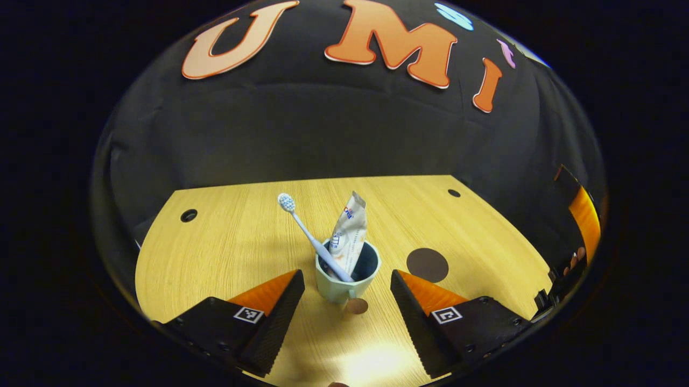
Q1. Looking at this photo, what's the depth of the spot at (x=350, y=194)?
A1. 48.7 centimeters

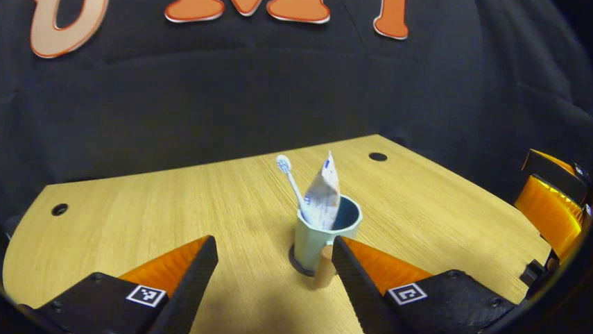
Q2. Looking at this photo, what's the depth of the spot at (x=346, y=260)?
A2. 12.7 centimeters

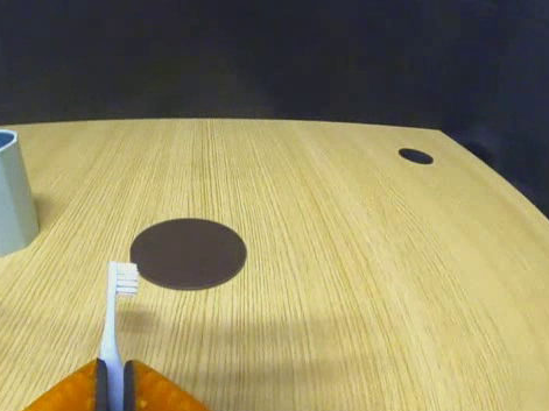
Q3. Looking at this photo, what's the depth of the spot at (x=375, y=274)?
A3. 28.3 centimeters

